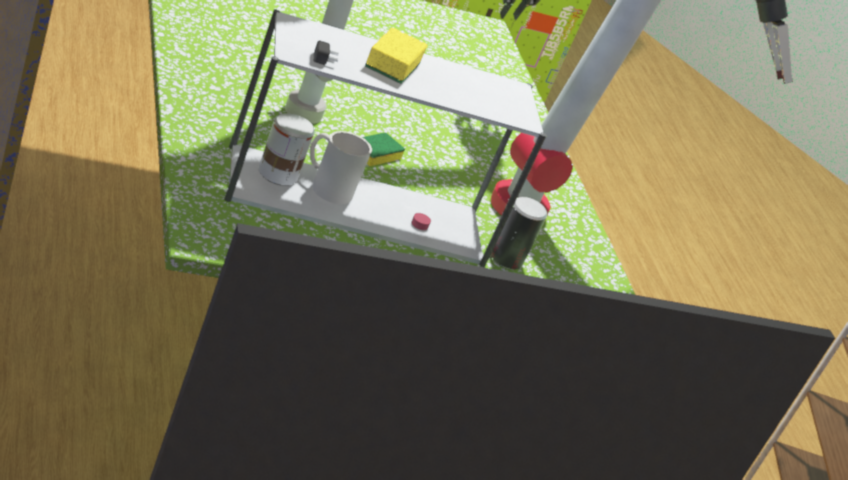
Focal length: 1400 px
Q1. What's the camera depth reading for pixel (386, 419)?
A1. 200 cm from the camera.

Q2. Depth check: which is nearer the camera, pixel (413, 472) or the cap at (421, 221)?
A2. Pixel (413, 472), by the look of it.

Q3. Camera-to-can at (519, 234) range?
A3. Close to 249 cm.

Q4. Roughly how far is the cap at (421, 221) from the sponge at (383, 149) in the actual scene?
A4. They're about 23 cm apart.

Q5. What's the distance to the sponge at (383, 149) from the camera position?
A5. Roughly 268 cm from the viewpoint.

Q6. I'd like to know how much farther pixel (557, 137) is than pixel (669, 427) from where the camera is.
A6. Just about 48 cm.

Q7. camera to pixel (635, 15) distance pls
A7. Pixel (635, 15) sits about 249 cm away.

